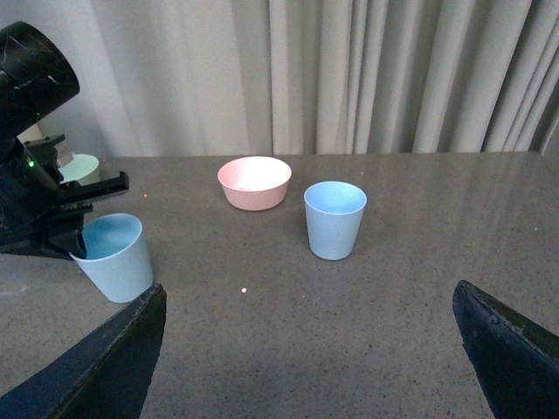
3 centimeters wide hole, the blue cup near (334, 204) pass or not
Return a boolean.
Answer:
False
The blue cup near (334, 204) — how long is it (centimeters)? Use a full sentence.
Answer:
The actual length of the blue cup near (334, 204) is close to 10.5 centimeters.
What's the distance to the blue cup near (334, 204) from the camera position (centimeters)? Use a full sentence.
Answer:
The blue cup near (334, 204) lies at roughly 47.8 centimeters from the camera.
